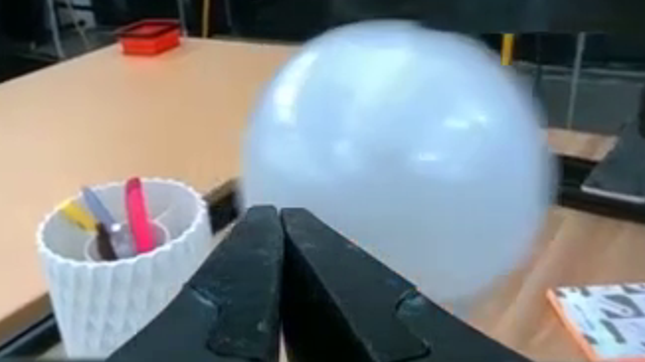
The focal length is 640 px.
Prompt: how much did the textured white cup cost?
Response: i can't tell what the cup cost from a photo.

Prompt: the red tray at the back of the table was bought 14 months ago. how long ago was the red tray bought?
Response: the red tray was bought 14 months ago.

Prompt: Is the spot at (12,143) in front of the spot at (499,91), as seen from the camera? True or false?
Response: false

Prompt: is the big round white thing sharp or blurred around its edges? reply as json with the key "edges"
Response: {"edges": "blurred"}

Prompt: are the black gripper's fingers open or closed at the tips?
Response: the gripper's fingers are closed, with their tips touching.

